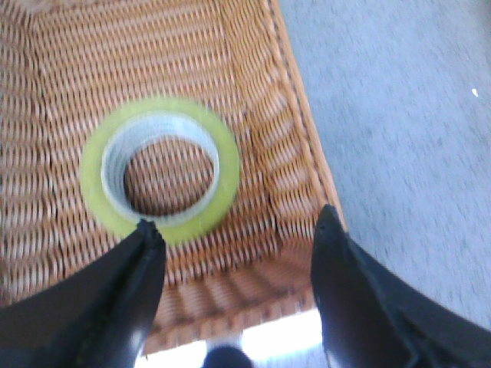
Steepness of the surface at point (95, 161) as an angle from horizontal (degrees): 2
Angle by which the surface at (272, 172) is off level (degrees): 57
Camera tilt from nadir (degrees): 12
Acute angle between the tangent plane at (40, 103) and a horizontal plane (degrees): 57
